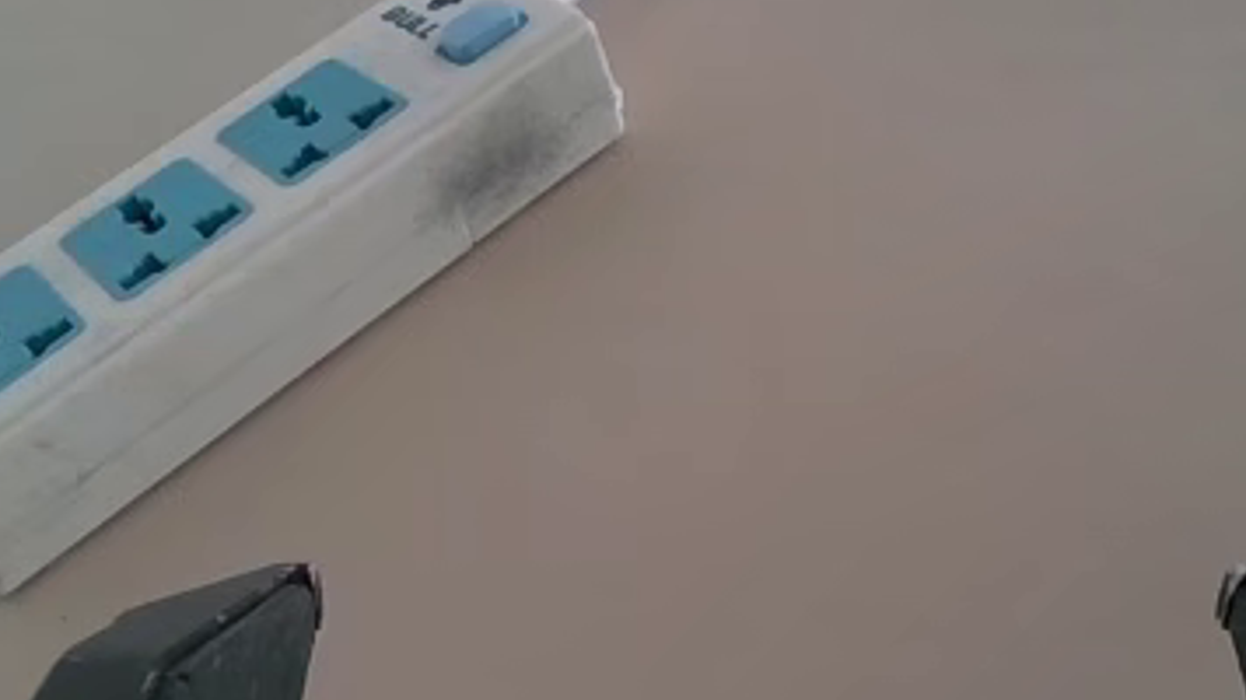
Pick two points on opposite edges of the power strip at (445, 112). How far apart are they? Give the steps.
Actual span ≈ 5.9 cm
Opposite edges: (375, 7), (513, 214)
Span in pixels = √((513 − 375)² + (214 − 7)²) = 249 px
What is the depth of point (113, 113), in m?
0.391
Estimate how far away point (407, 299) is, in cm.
31.7
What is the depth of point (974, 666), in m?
0.230
